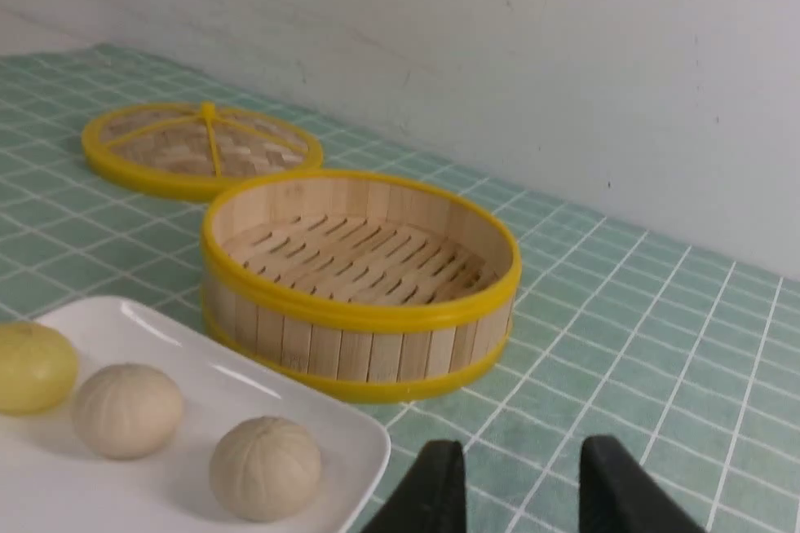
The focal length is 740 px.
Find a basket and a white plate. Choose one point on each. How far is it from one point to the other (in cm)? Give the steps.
Basket: pixel (362, 265), depth: about 56.9 cm
White plate: pixel (68, 517), depth: about 35.1 cm
Offset across the image: about 16.5 cm
Depth offset = 56.9 - 35.1 = 21.8 cm
Straight-line distance = sqrt(offset across the image^2 + depth offset^2) = sqrt(16.5^2 + 21.8^2) = 27.3 cm
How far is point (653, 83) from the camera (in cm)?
74.1
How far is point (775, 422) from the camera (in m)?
0.535
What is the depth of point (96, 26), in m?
1.068
